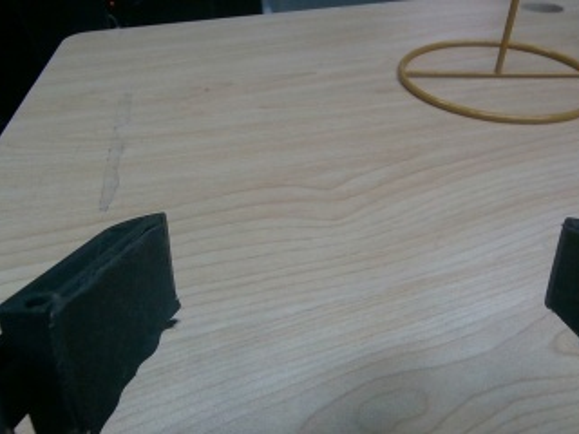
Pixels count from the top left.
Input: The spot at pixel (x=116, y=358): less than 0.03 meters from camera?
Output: Nope.
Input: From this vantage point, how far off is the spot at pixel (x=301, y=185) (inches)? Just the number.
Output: 8.8
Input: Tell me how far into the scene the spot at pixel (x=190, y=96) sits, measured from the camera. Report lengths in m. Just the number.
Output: 0.321
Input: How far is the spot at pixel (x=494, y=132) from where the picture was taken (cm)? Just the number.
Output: 24.9
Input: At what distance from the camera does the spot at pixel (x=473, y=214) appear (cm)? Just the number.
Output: 19.4
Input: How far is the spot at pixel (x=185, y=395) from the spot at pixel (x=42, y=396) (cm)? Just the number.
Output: 8.6
